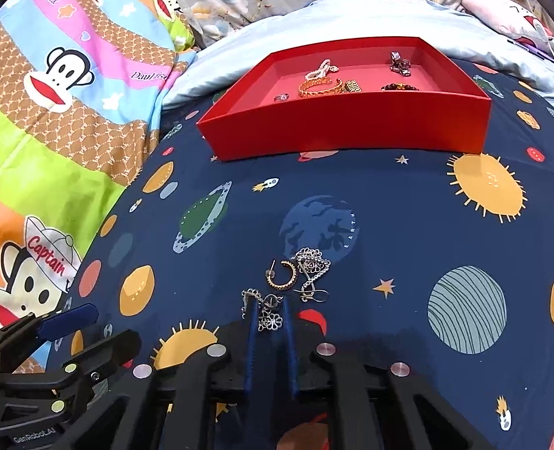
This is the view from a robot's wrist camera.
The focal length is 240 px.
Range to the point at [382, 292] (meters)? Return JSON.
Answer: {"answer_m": 0.112}
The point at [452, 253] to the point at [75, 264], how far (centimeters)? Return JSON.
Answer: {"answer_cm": 45.9}
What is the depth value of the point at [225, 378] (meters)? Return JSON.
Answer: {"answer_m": 0.064}
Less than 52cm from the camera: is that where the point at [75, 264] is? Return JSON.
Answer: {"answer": true}
